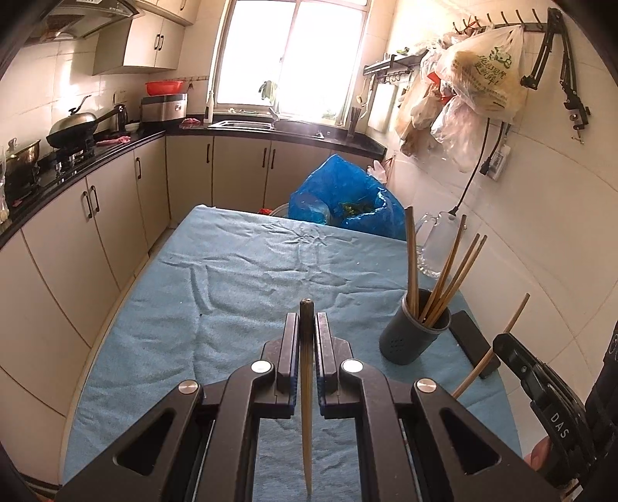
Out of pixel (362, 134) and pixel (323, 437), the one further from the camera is pixel (362, 134).
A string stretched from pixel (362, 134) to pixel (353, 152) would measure 51.0 centimeters.
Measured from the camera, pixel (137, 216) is 112.6 centimeters away.
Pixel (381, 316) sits 40.9 centimeters from the camera.
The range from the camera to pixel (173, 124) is 122.9 centimeters.
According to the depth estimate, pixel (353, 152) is 136.4 centimeters from the camera.
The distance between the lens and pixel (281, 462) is 19.5 centimeters.
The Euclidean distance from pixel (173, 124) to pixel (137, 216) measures 67.3 centimeters.
